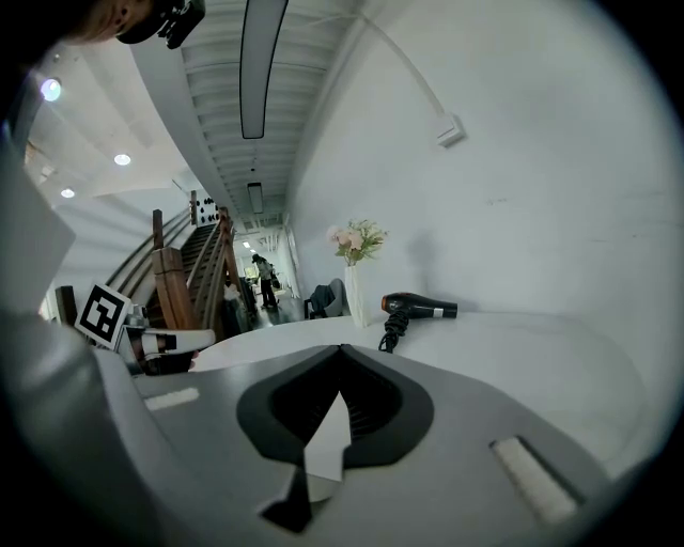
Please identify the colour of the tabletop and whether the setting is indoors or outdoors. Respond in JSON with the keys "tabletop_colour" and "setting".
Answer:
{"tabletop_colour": "white", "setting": "indoors"}
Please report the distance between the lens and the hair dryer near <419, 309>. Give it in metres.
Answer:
0.5 m
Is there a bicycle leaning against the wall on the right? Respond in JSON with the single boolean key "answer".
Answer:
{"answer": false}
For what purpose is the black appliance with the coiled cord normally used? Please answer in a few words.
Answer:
Drying hair
